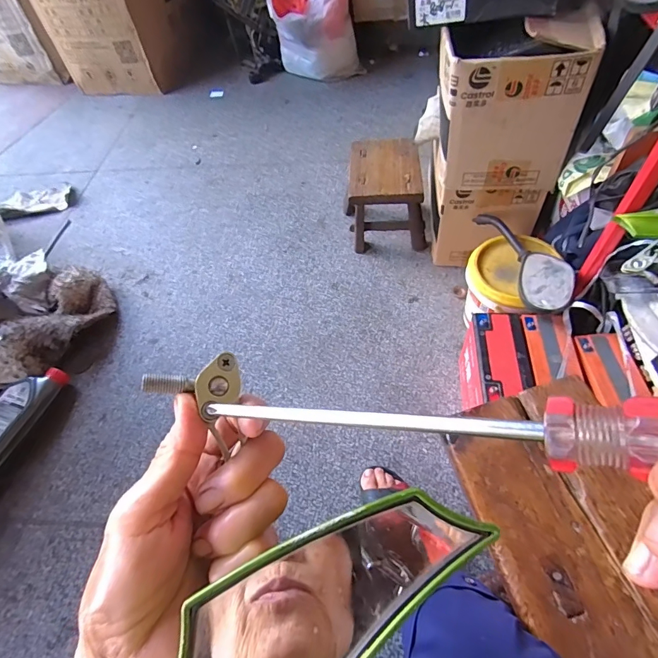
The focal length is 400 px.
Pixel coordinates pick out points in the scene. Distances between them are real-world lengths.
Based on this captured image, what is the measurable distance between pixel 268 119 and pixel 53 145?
80.6cm

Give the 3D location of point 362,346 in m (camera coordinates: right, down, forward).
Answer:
(0.073, 0.038, 0.896)

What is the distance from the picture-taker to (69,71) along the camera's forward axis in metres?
1.67

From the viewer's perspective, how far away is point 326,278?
3.342ft

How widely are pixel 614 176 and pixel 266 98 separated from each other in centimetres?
133.2

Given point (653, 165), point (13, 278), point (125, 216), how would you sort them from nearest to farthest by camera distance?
point (653, 165) < point (13, 278) < point (125, 216)

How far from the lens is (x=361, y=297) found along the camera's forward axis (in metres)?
0.98

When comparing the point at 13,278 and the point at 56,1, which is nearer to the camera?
the point at 13,278

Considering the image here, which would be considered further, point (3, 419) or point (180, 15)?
point (180, 15)

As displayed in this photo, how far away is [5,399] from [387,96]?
1462 mm

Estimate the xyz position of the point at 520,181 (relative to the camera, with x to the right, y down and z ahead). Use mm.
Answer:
(352, -271, 743)

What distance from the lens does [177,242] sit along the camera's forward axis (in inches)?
45.72

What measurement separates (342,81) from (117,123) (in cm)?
88.3

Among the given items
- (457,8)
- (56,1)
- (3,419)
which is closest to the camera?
(457,8)

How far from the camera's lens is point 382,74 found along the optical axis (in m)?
1.56

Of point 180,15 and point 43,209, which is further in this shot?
point 180,15

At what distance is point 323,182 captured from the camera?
1224mm

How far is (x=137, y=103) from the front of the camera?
1.63 meters

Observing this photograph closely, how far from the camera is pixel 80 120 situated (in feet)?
5.21

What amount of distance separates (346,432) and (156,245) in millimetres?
785

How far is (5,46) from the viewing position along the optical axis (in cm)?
166.9

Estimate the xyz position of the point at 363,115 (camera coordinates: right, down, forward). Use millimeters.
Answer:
(121, -752, 1428)

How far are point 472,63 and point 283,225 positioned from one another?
25.65 inches
